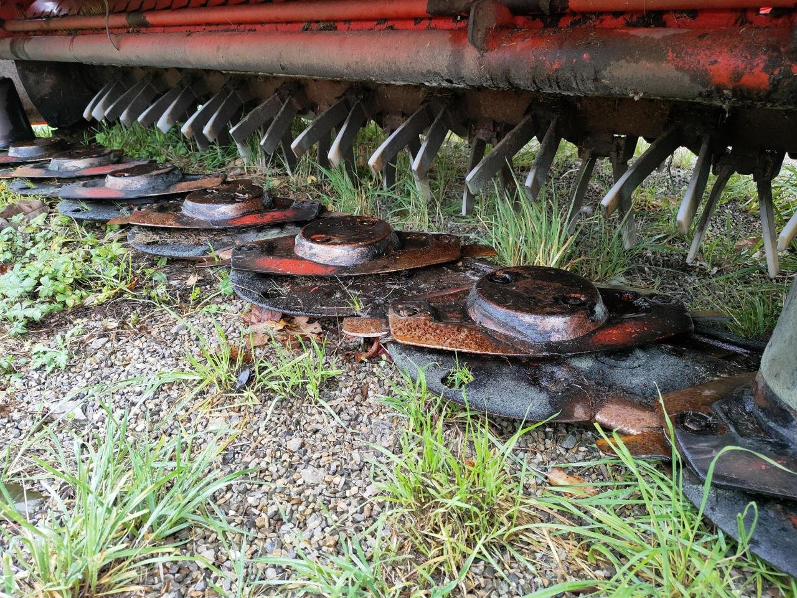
the depth at the skid plate at 353,288?
[A] 31.2 in
[B] 48.3 in
B
The rusty metal disc at 529,324 length?
[A] 14.3 in
[B] 3.6 in
[C] 7.2 in
[D] 28.4 in
A
Need to know how long the fallen dry leaf at 571,481 is before moving on.
[A] 3.2 in
[B] 2.3 in
[C] 1.6 in
B
Find the depth of the rusty metal disc at 529,324.
[A] 21.8 in
[B] 39.5 in
[C] 12.0 in
B
